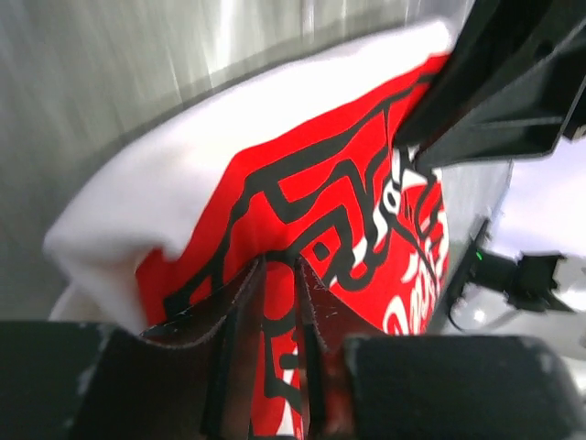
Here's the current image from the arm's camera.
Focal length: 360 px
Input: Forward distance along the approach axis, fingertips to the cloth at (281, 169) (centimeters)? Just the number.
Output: 3
